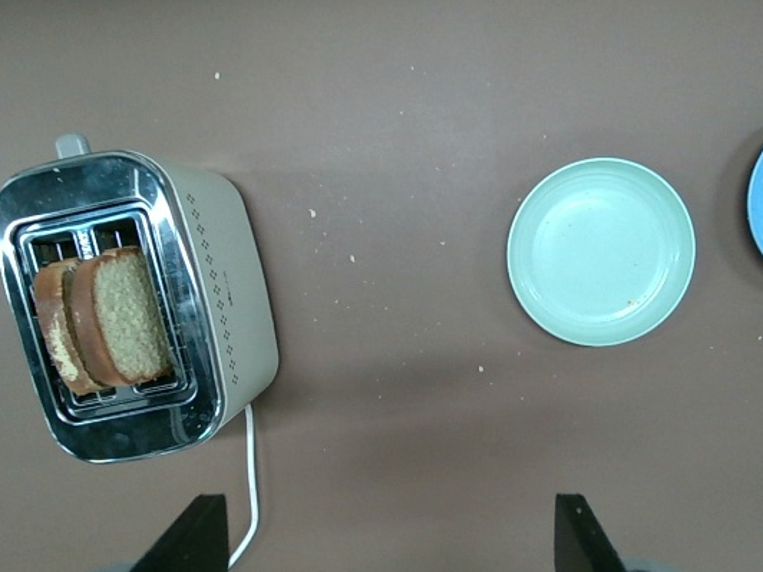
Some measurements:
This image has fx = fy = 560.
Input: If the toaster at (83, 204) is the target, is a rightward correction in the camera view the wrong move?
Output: yes
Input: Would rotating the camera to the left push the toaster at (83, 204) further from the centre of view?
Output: no
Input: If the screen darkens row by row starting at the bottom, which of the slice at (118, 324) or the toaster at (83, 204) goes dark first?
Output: the slice
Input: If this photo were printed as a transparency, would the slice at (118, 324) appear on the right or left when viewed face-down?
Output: right
